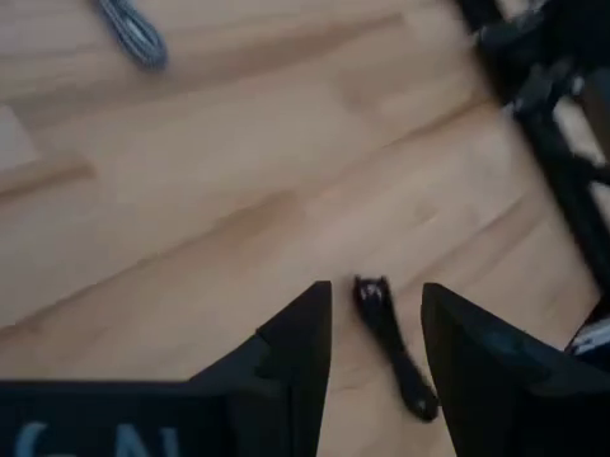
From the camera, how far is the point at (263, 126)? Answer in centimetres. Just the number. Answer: 38.3
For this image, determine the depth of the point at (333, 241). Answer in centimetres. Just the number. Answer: 38.8
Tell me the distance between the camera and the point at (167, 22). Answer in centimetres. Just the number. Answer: 36.3
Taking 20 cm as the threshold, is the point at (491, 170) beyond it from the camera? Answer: Yes.
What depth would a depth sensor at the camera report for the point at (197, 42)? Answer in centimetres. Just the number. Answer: 37.1
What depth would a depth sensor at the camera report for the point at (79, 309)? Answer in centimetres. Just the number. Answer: 28.9
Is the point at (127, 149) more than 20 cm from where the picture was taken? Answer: Yes.
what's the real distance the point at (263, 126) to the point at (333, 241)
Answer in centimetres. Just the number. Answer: 12.4
